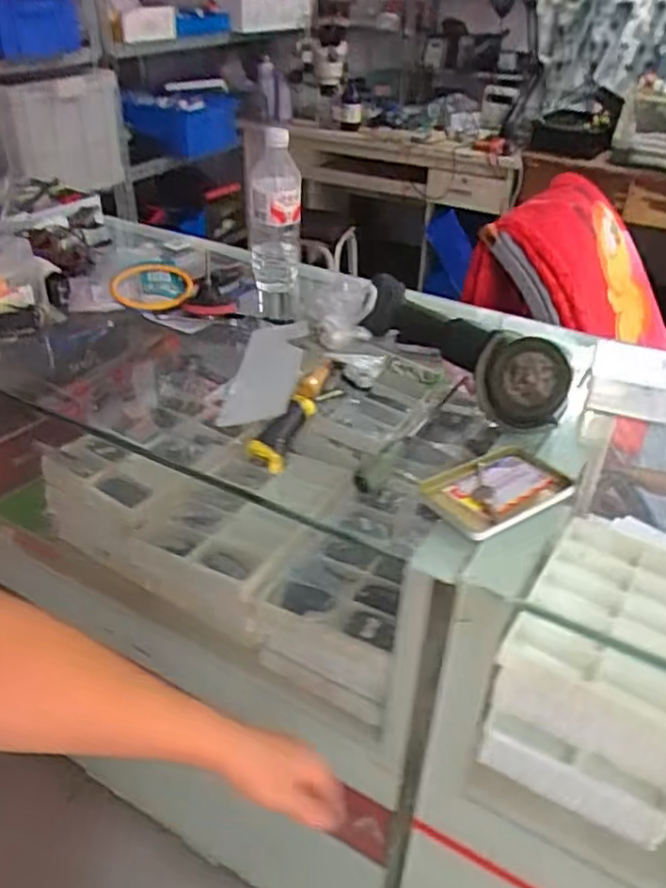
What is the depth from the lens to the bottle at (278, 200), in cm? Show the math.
Edge pixels: (275, 126), (275, 293)
Actual size across the view ≈ 23.8 cm
Apparent size = 293 - 126 = 167 px
Focal length ≈ 710 px
Distance from the camera = focal length · actual size / apparent size = 710 · 23.8 / 167 = 101.2 cm
